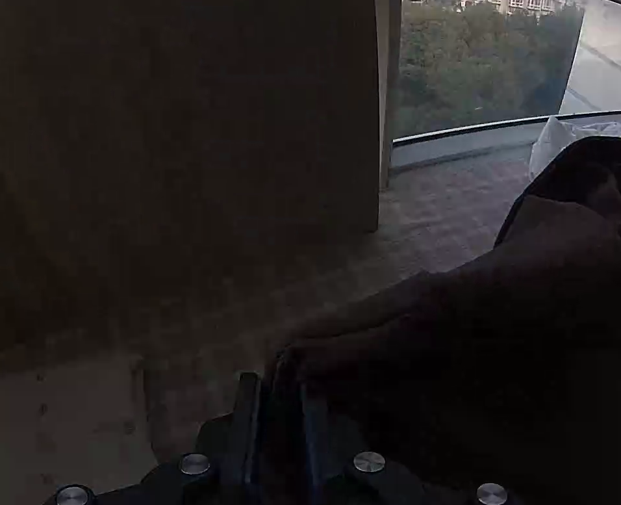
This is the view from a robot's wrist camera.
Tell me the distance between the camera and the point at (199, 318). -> About 42 cm.
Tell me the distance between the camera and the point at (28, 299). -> About 36 cm.
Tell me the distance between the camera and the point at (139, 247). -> About 38 cm.
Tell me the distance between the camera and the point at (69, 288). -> About 38 cm.
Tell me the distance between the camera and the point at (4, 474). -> About 25 cm.
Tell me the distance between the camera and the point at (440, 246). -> About 47 cm.
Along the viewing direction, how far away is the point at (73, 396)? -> The depth is 30 cm.
